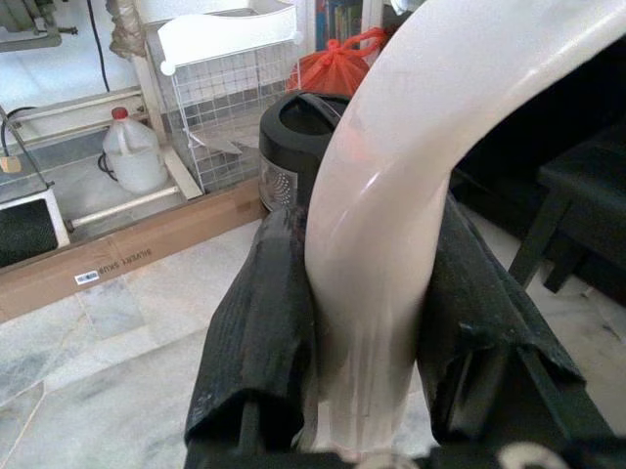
<question>What is the depth value of pixel (x=152, y=249)?</question>
<answer>95.4cm</answer>
<question>For pixel (x=1, y=401) and pixel (x=147, y=112), which is farther from the camera?</question>
<answer>pixel (x=147, y=112)</answer>
<question>distance from camera to pixel (x=602, y=348)?</question>
<answer>82.0cm</answer>
<question>What's the camera depth reading for pixel (x=15, y=299)?</question>
<answer>85.4cm</answer>
<question>distance camera pixel (x=57, y=106)</question>
<answer>104.8cm</answer>
